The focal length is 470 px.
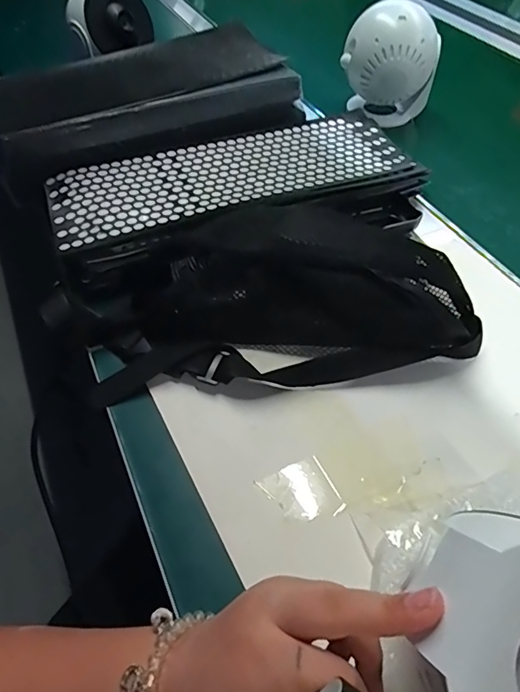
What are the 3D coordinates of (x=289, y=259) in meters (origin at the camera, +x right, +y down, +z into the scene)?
(0.024, -0.070, 0.381)

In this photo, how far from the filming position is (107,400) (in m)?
0.371

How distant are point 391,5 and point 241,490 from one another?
23.98 inches

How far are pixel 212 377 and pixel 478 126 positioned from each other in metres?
0.947

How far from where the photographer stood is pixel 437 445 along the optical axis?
13.59 inches

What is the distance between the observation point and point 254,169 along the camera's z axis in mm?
502

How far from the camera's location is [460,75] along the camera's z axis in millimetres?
982

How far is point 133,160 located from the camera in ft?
1.630

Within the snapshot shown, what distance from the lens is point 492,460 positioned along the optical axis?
334mm

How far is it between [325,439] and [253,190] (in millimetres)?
266

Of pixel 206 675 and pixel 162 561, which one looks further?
pixel 162 561

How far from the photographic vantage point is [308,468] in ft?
1.100

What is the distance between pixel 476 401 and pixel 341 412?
10.8cm

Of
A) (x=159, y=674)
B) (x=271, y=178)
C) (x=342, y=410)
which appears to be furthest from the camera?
(x=271, y=178)

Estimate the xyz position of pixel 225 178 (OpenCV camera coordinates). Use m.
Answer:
(-0.036, -0.174, 0.488)

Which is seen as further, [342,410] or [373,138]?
[373,138]

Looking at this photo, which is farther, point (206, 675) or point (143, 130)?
point (143, 130)

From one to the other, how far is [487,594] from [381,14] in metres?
0.651

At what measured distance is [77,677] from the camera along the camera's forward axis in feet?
0.849

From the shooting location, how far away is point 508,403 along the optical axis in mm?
371

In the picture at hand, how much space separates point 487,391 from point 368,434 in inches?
4.26

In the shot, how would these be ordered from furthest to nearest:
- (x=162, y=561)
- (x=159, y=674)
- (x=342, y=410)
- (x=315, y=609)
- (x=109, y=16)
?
(x=109, y=16) → (x=342, y=410) → (x=162, y=561) → (x=159, y=674) → (x=315, y=609)

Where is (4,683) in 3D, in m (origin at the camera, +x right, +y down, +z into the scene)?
(-0.145, 0.191, 0.266)
